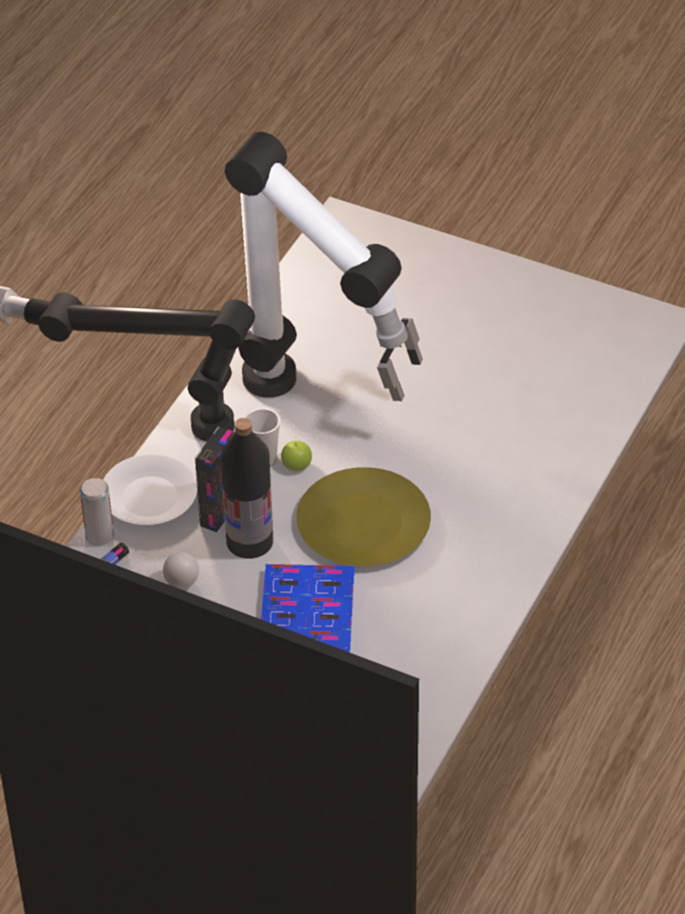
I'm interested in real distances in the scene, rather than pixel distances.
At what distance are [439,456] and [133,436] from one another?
1.470 meters

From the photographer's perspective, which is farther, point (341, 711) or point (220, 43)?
point (220, 43)

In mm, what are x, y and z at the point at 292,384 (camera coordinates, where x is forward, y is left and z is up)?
(5174, 98, 142)

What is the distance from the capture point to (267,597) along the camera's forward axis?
4.790m

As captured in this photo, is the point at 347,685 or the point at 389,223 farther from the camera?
the point at 389,223

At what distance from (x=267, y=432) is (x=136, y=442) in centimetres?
142.6

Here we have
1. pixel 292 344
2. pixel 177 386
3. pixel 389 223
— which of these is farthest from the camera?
pixel 177 386

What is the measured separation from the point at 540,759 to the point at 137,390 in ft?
4.788

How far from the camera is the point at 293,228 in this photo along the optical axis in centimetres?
686.8

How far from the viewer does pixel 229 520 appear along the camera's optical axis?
482.7cm

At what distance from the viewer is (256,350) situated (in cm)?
509.3

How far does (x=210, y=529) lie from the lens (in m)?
4.929

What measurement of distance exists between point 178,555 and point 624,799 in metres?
1.314

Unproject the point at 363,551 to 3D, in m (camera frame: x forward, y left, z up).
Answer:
(4.884, -0.039, -0.174)

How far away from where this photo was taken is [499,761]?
566.8 centimetres

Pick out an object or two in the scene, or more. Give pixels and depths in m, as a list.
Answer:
- plate (363, 517): 4.944 m
- battery (116, 553): 4.861 m

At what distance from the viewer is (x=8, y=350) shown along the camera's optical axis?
21.538 feet

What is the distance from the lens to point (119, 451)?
632.0 cm
